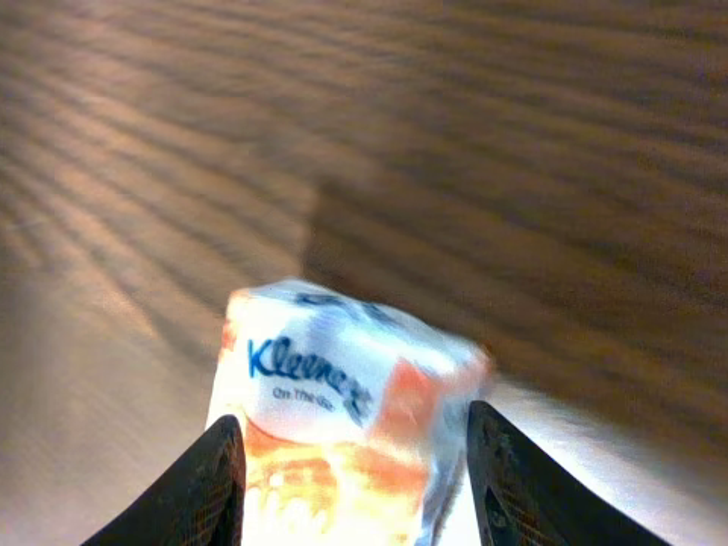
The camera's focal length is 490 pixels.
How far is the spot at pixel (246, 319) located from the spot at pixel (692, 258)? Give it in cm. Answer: 8.6 centimeters
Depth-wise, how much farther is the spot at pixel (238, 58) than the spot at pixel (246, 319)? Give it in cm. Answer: 4.2 centimeters
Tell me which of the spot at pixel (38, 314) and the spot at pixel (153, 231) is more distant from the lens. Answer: the spot at pixel (38, 314)
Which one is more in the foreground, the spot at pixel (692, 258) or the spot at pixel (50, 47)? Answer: the spot at pixel (692, 258)
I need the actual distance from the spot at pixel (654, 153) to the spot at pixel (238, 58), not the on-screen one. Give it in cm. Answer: 10.9 centimeters
